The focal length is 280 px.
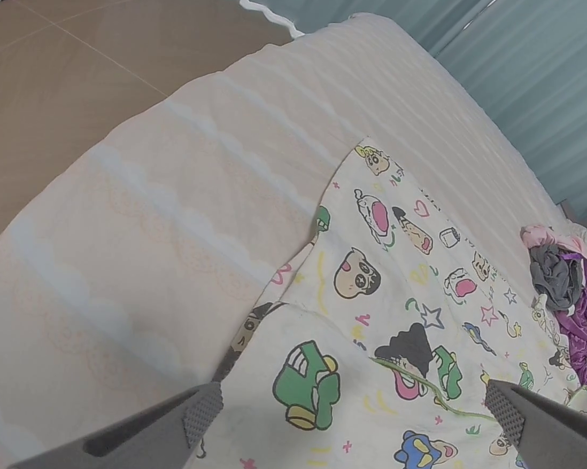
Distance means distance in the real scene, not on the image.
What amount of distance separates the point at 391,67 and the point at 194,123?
53.8 cm

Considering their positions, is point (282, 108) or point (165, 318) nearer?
point (165, 318)

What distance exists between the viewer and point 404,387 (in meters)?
0.165

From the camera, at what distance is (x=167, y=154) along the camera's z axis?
19.9 centimetres

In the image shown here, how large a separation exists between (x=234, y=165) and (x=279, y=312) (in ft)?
0.422

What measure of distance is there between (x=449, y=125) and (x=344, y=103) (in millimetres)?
358

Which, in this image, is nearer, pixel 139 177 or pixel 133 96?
pixel 139 177

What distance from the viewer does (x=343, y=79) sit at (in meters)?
0.391

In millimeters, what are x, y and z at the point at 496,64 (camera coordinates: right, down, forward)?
(994, -915, 1052)

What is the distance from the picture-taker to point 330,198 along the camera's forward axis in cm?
24.0

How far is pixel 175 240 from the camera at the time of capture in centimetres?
16.8

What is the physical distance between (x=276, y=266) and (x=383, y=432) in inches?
5.13

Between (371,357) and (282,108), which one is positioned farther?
(282,108)

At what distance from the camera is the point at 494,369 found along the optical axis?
0.738 feet

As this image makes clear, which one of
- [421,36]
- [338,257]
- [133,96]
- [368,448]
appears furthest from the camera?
[421,36]

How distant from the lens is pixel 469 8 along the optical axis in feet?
3.096

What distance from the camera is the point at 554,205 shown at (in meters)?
1.009

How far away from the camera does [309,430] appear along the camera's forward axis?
0.122 meters

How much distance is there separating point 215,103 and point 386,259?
211 mm

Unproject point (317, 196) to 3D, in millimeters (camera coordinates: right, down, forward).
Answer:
(21, -33, 241)

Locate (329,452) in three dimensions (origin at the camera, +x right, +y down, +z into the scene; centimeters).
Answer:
(1.4, 11.8, 12.4)

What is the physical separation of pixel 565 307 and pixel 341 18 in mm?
1648

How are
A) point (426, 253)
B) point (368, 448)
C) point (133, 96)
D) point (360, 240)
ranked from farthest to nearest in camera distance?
point (133, 96), point (426, 253), point (360, 240), point (368, 448)
